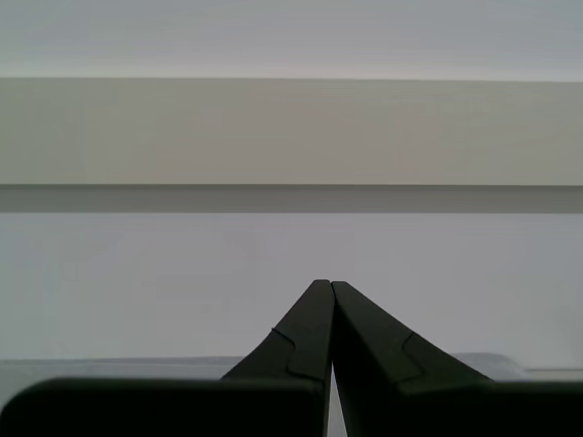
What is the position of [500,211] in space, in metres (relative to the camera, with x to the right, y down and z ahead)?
(0.271, -0.009, 0.516)

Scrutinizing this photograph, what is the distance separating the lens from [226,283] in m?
0.55

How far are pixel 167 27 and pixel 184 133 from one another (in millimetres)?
111

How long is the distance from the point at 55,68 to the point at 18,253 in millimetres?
247

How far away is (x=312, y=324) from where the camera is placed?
0.08m

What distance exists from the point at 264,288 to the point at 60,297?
0.28 meters

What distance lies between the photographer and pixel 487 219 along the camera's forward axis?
519mm

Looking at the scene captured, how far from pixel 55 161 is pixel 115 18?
16.5 cm

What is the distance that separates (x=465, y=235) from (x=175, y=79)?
40.1 cm

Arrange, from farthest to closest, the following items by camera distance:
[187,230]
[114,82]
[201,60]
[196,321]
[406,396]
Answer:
[196,321] → [187,230] → [201,60] → [114,82] → [406,396]

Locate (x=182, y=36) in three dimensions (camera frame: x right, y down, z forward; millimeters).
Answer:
(-114, -191, 423)

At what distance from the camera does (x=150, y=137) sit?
42.8 cm

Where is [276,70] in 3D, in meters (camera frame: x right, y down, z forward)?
(-0.016, -0.160, 0.437)

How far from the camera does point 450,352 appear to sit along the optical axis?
1.945 feet

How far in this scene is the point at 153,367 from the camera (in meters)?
0.59

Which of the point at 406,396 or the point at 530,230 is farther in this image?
the point at 530,230

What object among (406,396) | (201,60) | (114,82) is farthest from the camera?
(201,60)

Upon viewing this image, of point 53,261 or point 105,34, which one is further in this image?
point 53,261

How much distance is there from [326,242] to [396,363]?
0.47 meters

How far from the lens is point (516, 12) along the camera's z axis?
42.4 centimetres

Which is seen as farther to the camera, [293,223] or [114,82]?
[293,223]

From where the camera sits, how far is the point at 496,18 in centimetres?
42.5

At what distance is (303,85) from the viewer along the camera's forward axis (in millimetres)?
406
